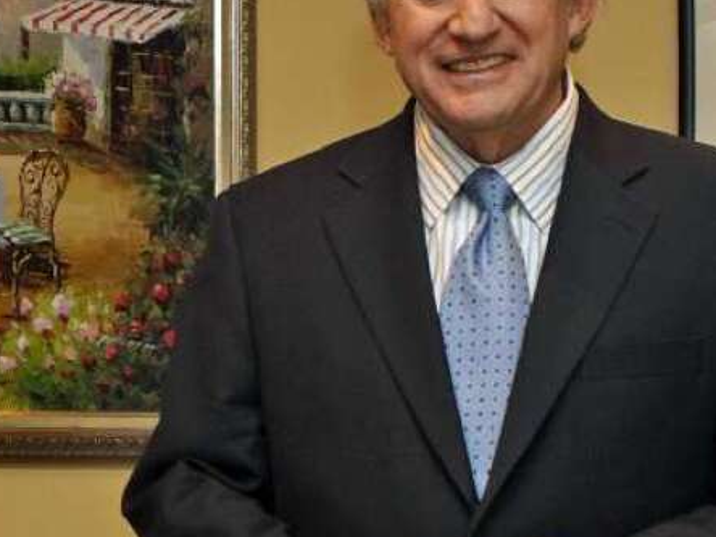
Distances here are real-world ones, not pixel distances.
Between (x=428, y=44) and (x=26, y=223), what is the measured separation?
1.78 metres

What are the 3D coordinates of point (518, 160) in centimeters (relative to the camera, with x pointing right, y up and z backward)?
(14, 9, -214)

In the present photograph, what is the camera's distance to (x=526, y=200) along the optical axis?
2.12m

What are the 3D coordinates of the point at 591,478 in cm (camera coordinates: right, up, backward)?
(18, -17, -200)

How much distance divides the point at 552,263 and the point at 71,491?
188 centimetres

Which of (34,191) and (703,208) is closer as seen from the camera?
(703,208)

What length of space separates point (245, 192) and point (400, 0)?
230 mm

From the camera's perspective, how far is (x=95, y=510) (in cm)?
382

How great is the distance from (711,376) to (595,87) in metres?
2.21

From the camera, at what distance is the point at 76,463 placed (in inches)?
150

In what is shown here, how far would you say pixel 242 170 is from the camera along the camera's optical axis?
13.1ft

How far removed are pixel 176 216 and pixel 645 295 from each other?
1.97 metres

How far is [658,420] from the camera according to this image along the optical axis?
6.64 ft

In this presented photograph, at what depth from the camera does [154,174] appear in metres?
3.93

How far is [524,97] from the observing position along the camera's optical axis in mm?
2108

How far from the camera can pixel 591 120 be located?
7.17ft

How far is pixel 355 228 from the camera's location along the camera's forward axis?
7.07 ft

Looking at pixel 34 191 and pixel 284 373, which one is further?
pixel 34 191

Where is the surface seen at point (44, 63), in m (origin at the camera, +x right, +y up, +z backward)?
(-0.48, 0.32, -3.83)

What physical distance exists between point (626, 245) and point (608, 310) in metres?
0.06

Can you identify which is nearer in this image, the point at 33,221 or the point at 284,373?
the point at 284,373
